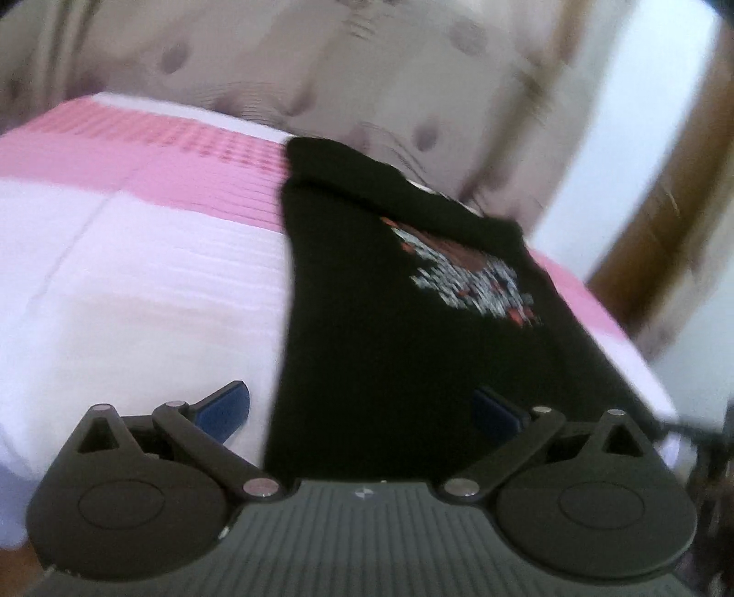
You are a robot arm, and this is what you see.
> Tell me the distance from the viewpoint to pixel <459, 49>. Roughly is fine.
0.51m
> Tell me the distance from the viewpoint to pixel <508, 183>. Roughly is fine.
0.70m
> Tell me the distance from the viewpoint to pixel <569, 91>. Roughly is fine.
0.56m
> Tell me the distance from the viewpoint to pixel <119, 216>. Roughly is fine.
0.20m
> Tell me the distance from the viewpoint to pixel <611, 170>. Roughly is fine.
0.77m
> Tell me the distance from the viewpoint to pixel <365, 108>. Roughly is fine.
0.57m
